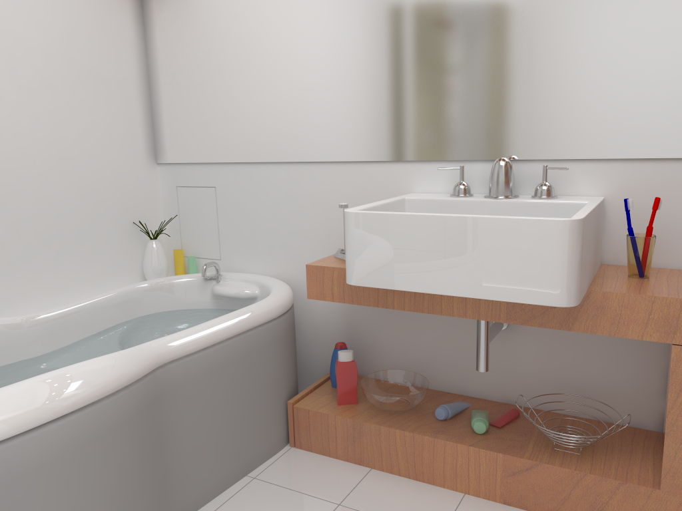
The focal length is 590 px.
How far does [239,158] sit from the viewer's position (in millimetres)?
2519

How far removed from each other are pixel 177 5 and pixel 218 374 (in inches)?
63.9

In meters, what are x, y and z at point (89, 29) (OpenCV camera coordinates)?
(-1.02, -0.92, 2.40)

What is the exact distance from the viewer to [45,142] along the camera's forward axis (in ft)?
7.45

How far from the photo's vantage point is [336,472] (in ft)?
6.67

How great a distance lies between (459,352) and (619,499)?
716 millimetres

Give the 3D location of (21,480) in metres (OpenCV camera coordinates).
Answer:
(-0.63, 0.44, 1.17)

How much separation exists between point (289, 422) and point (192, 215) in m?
1.08

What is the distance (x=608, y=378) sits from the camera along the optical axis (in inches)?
77.0

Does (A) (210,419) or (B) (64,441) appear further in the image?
(A) (210,419)

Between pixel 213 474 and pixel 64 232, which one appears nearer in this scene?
pixel 213 474

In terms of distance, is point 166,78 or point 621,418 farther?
point 166,78

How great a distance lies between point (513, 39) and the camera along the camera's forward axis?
190 centimetres

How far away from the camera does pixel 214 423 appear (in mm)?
1875

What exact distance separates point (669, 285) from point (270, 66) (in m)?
1.63

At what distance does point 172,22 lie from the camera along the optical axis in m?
2.56

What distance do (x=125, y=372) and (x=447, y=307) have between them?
36.7 inches

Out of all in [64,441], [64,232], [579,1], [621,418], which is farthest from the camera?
[64,232]

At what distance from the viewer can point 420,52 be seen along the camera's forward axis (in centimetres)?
205

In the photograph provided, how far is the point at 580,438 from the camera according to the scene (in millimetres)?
1710

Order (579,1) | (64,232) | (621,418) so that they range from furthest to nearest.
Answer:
(64,232) → (621,418) → (579,1)

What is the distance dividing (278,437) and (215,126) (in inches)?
52.0

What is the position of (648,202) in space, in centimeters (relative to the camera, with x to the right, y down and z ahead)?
(94, -16, 180)
